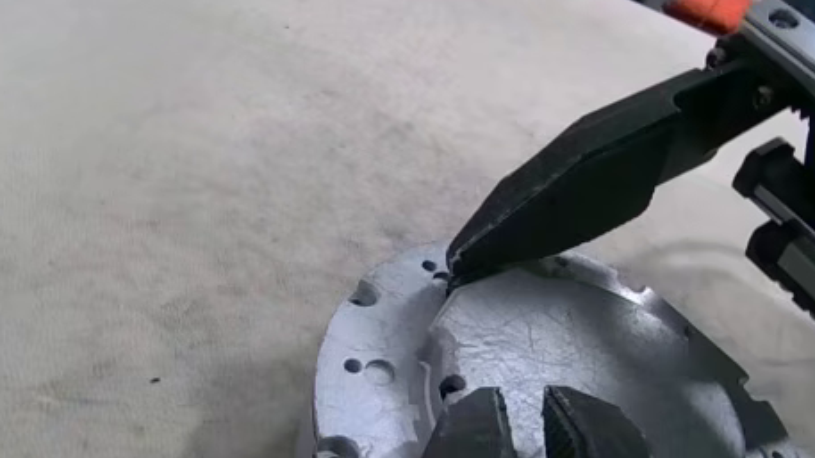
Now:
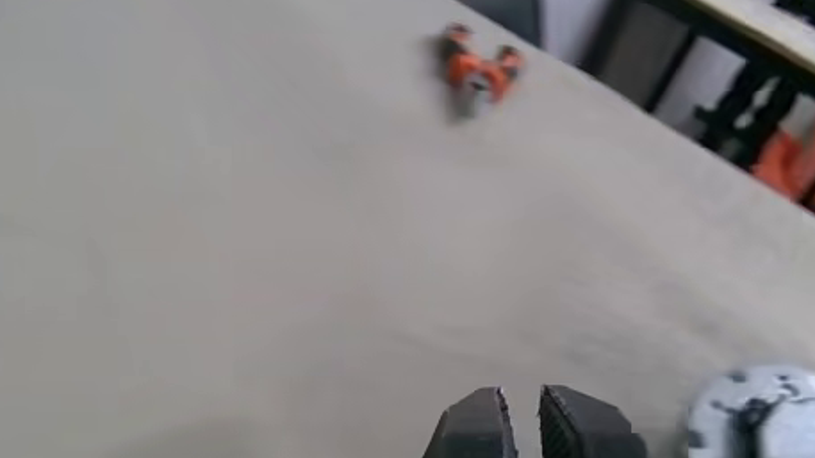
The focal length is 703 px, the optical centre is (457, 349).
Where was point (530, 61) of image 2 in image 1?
out of view
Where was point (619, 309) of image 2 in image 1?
[252, 140]
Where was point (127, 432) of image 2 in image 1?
out of view
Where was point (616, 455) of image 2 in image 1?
on the gripper
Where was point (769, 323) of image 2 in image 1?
[495, 114]
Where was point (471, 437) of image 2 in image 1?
on the gripper
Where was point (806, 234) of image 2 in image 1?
out of view
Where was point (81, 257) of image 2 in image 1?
out of view
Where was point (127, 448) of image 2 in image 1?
out of view
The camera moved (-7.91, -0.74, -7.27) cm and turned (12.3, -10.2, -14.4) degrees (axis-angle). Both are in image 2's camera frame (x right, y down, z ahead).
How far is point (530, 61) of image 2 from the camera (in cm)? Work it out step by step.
In image 1: out of view, so can't triangulate
Depth ≈ 53.5 cm
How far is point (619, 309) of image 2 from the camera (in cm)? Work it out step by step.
In image 1: (252, 140)
Lens distortion: small
Without the rotation = (252, 140) rotated by (-12.3, 10.2, 14.4) degrees = (423, 273)
Parallax in x = 423 - 619 = -196 px
Pixels from centre = 423 - 457 = -34 px
Depth = (focal length · move right - pixels from centre · move ahead) / parallax = (703 · (-7.91) - (-34) · (-7.27)) / (-196) = (-5560.73 - 247.18) / (-196) = -5807.91 / (-196) = 29.6 cm
